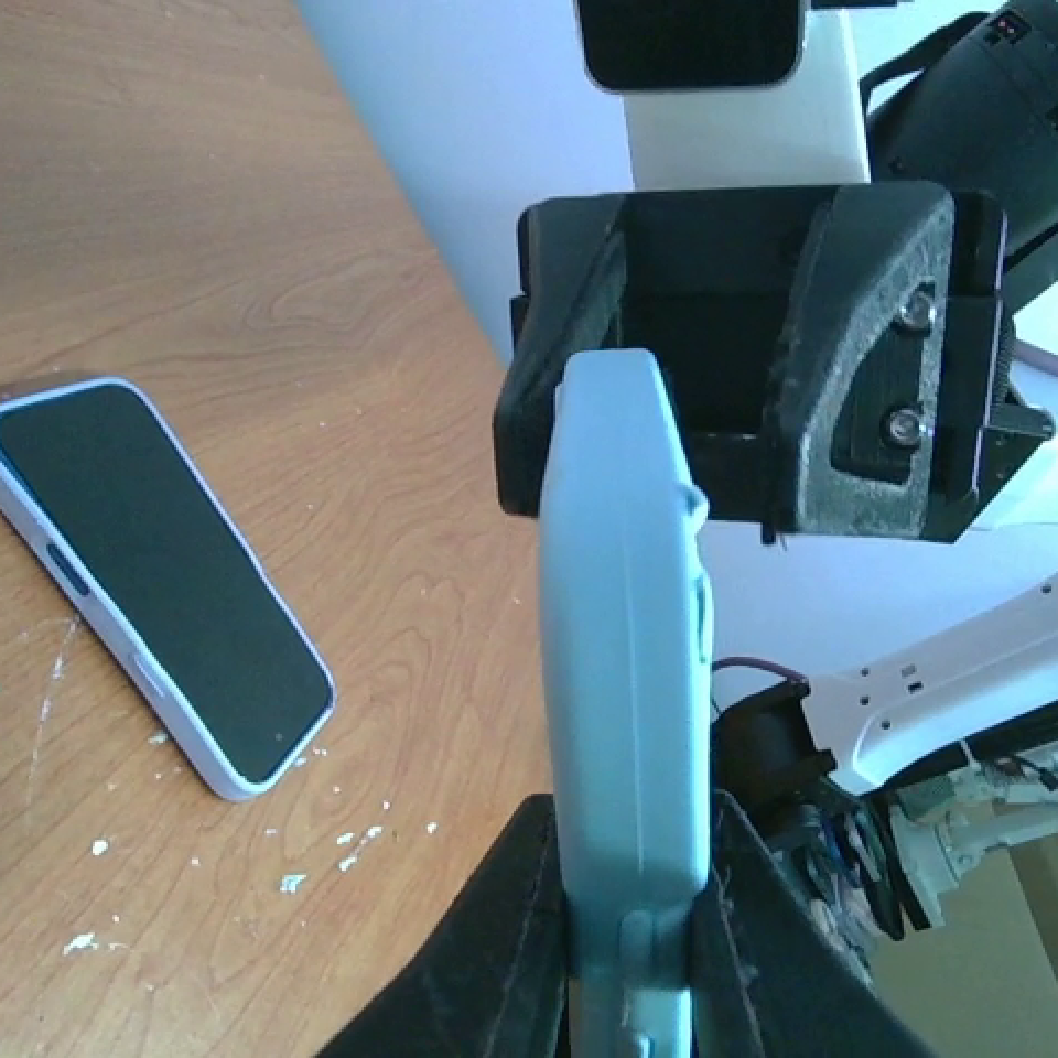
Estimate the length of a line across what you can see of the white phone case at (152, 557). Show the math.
Real size ≈ 15.2 cm
Edge pixels: (29, 395), (301, 753)
Apparent size = √((301 − 29)² + (753 − 395)²) = 450 px
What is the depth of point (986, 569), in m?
0.811
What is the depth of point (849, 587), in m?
0.835
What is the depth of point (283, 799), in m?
0.320
